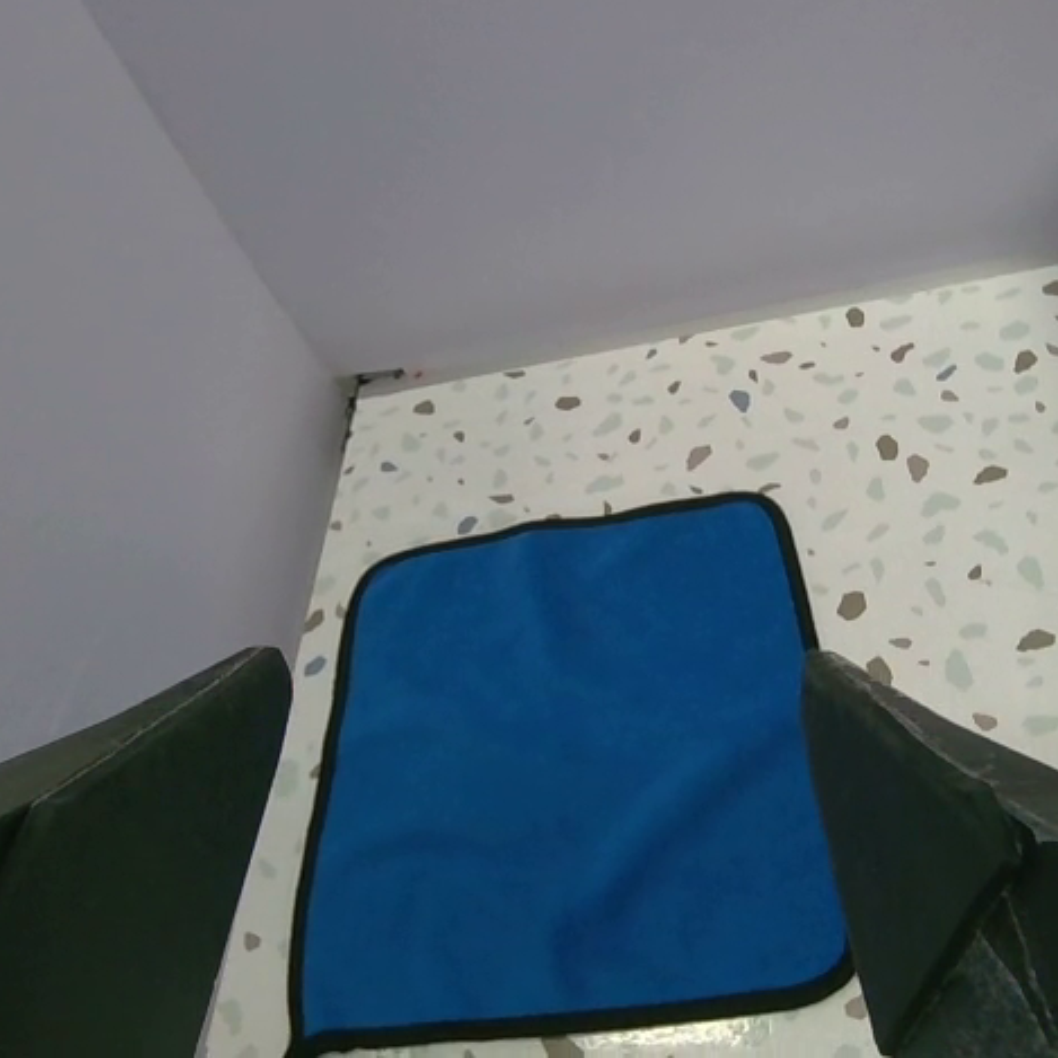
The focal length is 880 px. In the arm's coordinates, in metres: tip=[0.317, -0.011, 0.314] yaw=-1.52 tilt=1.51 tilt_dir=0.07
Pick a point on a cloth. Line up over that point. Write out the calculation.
Cloth: at (567, 838)
Going straight down, the gripper lands at: (760, 998)
Offset right in the picture ≈ -0.085 m
Offset up in the picture ≈ 0.076 m
Picture right, in the arm's axes = (cos(yaw), sin(yaw)) = (cos(-1.52), sin(-1.52)) = (0.051, -0.999)
Picture up, in the arm's axes = (-sin(yaw), cos(yaw)) = (0.999, 0.051)
Move = offset right * picture right + offset up * picture up = -0.085 * (0.051, -0.999) + 0.076 * (0.999, 0.051) = (0.072, 0.089) m
New position = tip + move = (0.317, -0.011) + (0.072, 0.089) = (0.389, 0.078) m
Length of the move = sqrt(0.072^2 + 0.089^2) = 0.114 m
Lined up already (within 0.02 m)? 0.114 >= 0.02, so no
